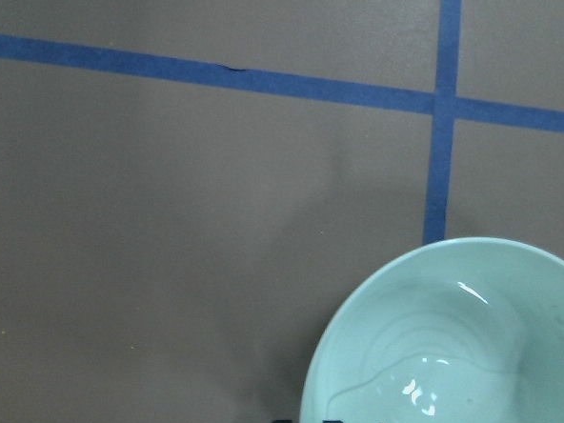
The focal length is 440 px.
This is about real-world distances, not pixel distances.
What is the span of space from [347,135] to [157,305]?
108mm

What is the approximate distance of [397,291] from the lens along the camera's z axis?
18.5 cm

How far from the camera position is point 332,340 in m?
0.182

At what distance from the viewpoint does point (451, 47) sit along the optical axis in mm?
200

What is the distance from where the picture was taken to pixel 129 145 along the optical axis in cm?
18.6

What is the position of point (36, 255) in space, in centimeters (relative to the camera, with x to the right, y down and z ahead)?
(-10.1, 1.8, 18.0)

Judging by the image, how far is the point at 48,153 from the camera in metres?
0.183

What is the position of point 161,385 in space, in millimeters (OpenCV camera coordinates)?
(-50, 72, 182)

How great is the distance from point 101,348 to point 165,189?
0.070 metres

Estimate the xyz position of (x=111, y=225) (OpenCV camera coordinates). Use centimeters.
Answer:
(-7.1, 0.6, 18.4)

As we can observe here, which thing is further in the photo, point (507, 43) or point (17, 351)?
point (507, 43)

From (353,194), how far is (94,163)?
11.1 centimetres

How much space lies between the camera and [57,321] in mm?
180

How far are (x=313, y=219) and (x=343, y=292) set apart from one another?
3.3 cm

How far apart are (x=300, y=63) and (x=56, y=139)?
0.109 meters

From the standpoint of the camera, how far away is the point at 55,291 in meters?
0.180

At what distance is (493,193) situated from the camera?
0.198m

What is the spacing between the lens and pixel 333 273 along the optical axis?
0.623 feet

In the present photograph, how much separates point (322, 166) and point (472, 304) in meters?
0.086
